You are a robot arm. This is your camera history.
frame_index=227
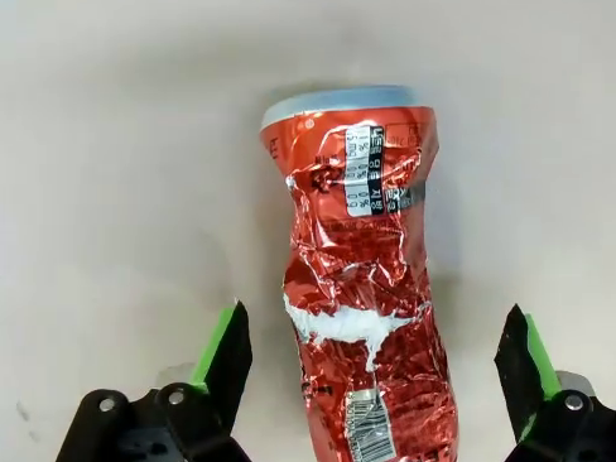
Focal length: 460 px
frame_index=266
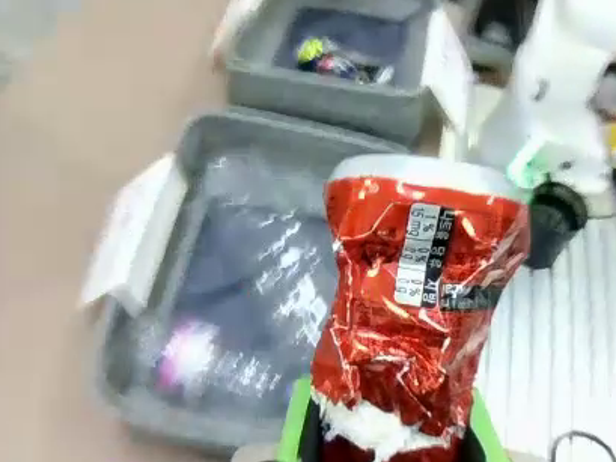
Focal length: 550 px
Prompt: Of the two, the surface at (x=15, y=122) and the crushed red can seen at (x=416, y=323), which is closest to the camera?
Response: the crushed red can seen at (x=416, y=323)

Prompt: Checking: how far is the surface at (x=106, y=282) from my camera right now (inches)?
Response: ~16 inches

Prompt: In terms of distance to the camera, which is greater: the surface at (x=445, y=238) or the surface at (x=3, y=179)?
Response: the surface at (x=3, y=179)

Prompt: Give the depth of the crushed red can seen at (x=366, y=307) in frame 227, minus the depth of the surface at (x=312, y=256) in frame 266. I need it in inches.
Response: -16 inches

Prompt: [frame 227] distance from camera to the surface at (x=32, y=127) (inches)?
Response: ~6 inches

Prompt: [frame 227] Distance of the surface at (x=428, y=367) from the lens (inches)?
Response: ~5 inches

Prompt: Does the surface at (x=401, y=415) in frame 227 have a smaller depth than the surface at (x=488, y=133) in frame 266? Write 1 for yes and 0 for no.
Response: 1

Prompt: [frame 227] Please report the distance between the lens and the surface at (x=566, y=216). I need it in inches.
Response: ~7 inches

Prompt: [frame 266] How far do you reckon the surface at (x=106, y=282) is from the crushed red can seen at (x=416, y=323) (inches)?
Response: ~14 inches

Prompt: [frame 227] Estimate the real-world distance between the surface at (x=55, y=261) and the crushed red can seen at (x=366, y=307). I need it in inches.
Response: ~5 inches

